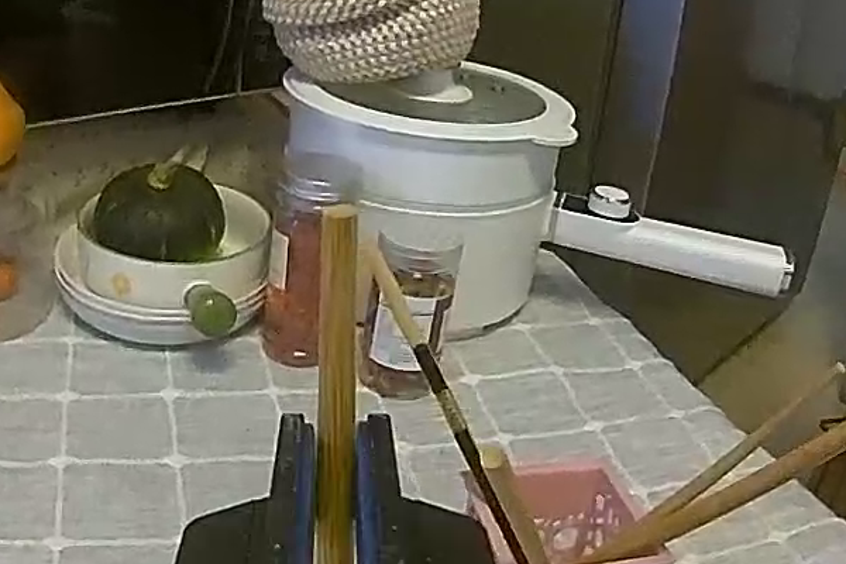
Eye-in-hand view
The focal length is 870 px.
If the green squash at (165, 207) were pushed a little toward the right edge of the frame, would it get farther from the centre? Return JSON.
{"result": "no"}
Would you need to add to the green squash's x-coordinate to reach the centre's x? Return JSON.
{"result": "yes"}
